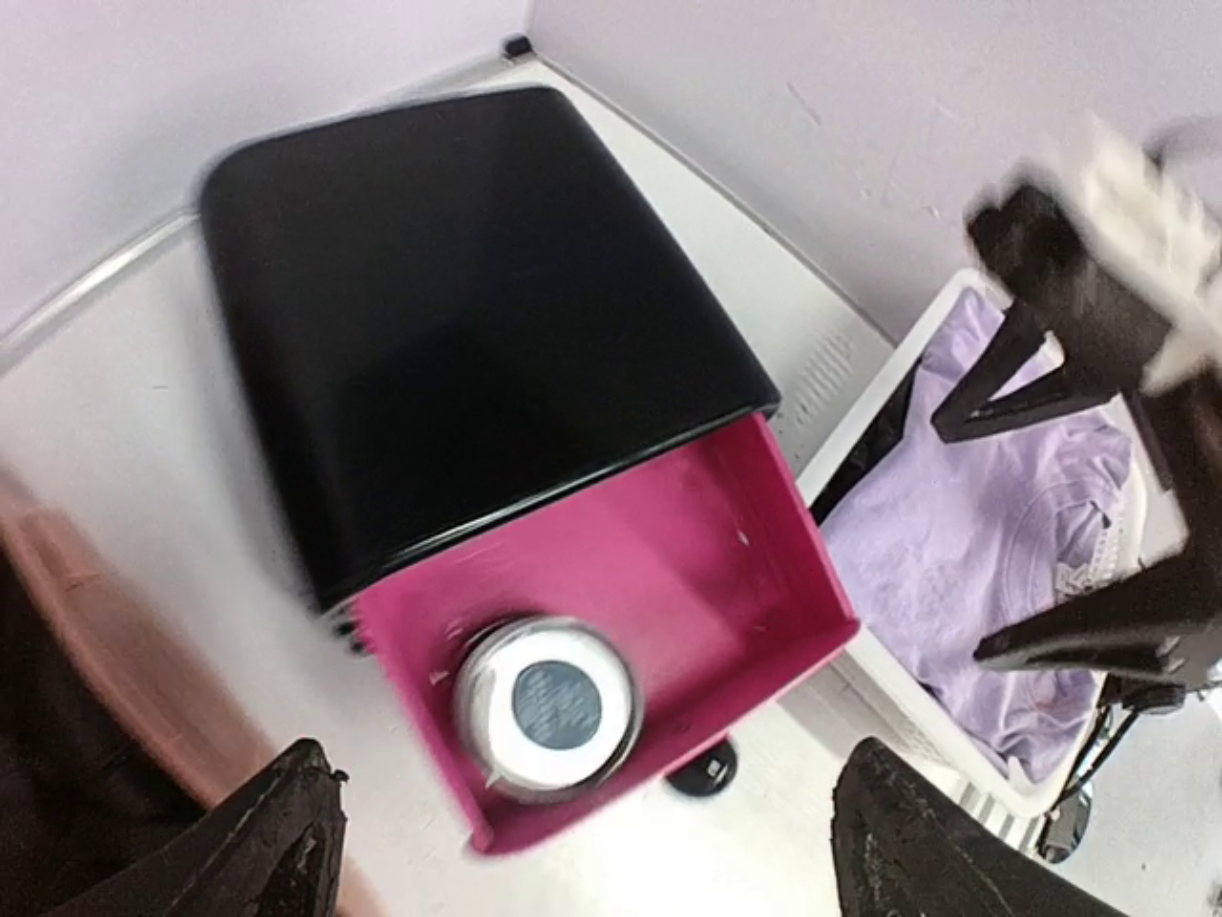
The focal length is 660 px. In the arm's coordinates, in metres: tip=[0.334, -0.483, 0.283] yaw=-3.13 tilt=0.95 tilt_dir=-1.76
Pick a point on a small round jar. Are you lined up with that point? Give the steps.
Small round jar: pixel (548, 707)
Going straight down, the gripper lands at: (491, 772)
Offset right in the picture ≈ 0.017 m
Offset up in the picture ≈ 0.023 m
Picture right, in the arm's axes = (cos(yaw), sin(yaw)) = (cos(-3.13), sin(-3.13)) = (-1.000, -0.012)
Picture up, in the arm's axes = (-sin(yaw), cos(yaw)) = (0.012, -1.000)
Move = offset right × picture right + offset up × picture up = 0.017 × (-1.000, -0.012) + 0.023 × (0.012, -1.000) = (-0.017, -0.023) m
Target = tip + move = (0.334, -0.483) + (-0.017, -0.023) = (0.317, -0.506) m
Distance to move = √((-0.017)² + (-0.023)²) = 0.029 m
Lined up (within 0.02 m)? 0.029 ≥ 0.02, so no
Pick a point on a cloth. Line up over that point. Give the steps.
Cloth: pixel (948, 543)
Going straight down, the gripper lands at: (491, 772)
Offset right in the picture ≈ 0.281 m
Offset up in the picture ≈ 0.122 m
Picture right, in the arm's axes = (cos(yaw), sin(yaw)) = (cos(-3.13), sin(-3.13)) = (-1.000, -0.012)
Picture up, in the arm's axes = (-sin(yaw), cos(yaw)) = (0.012, -1.000)
Move = offset right × picture right + offset up × picture up = 0.281 × (-1.000, -0.012) + 0.122 × (0.012, -1.000) = (-0.280, -0.125) m
Target = tip + move = (0.334, -0.483) + (-0.280, -0.125) = (0.054, -0.608) m
Distance to move = √((-0.280)² + (-0.125)²) = 0.307 m
Already lined up (within 0.02 m)? 0.307 ≥ 0.02, so no
